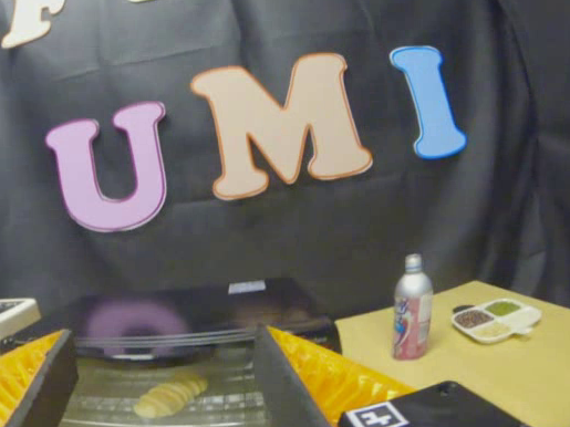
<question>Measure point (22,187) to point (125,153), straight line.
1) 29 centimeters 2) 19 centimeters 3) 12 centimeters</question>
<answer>1</answer>
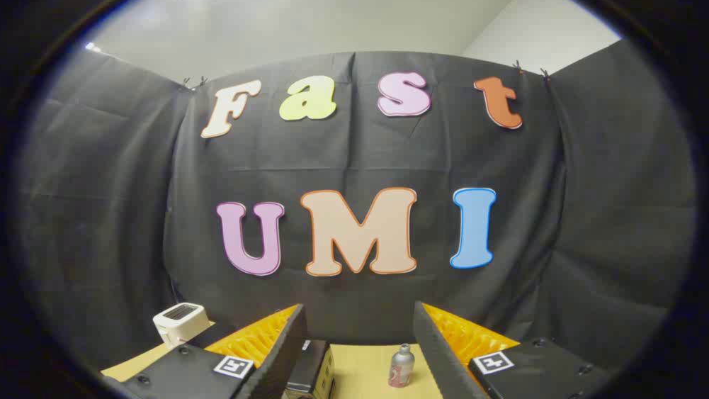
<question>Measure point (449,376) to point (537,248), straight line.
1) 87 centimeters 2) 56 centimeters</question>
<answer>1</answer>
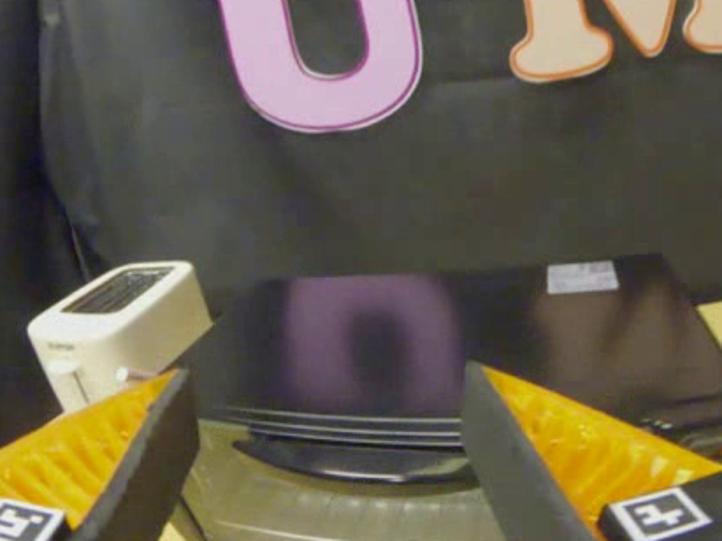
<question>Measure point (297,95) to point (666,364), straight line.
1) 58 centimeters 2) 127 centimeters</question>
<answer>1</answer>
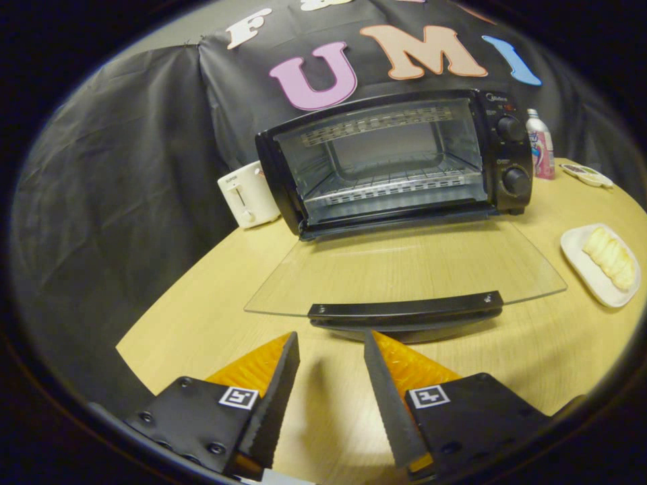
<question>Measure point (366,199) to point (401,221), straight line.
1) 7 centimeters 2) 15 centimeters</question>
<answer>1</answer>
